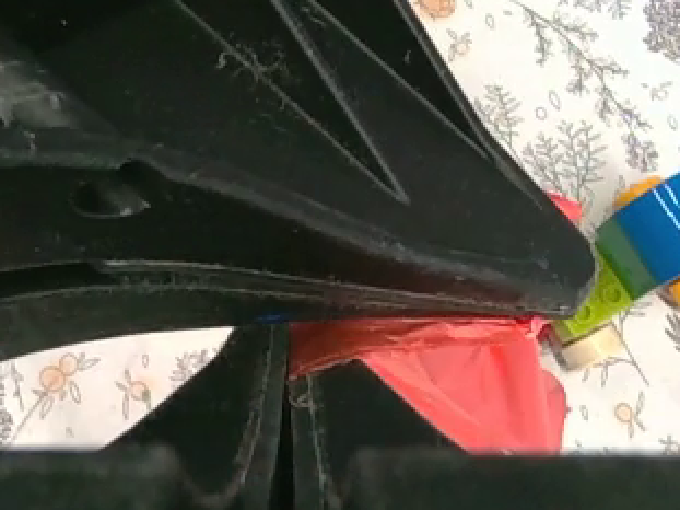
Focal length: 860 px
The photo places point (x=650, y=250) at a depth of 13 in.
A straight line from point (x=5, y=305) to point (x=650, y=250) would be 11 in long.
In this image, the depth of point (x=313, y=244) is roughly 4 in.
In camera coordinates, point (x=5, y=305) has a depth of 4 in.
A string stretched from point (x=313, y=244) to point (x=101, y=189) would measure 1 in.
